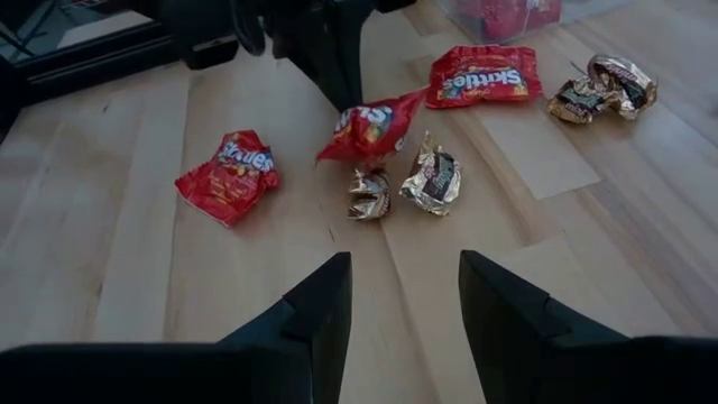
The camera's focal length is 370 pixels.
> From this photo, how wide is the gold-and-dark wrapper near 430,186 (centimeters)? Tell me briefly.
The gold-and-dark wrapper near 430,186 has a width of 3.0 centimeters.
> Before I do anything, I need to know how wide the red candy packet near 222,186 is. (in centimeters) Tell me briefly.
The true width of the red candy packet near 222,186 is 6.4 centimeters.
